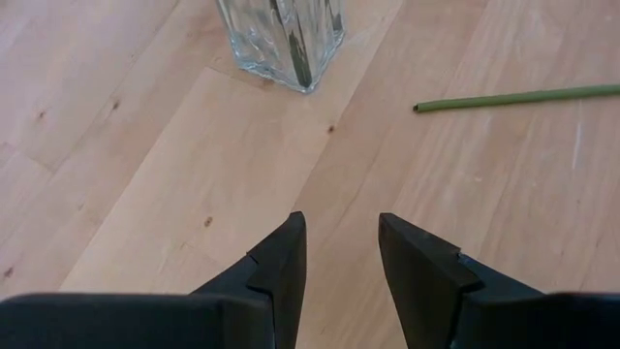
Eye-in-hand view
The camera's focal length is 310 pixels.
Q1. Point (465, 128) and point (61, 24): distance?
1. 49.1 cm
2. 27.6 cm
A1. 2

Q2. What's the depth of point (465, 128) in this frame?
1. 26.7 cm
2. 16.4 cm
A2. 2

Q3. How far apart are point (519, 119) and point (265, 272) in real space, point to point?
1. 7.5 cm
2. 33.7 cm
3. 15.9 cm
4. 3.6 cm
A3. 3

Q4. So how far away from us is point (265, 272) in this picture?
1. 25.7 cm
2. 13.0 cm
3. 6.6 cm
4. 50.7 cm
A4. 3

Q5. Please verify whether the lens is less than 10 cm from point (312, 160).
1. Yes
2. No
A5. 2

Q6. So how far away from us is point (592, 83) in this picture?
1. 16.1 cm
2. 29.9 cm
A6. 1

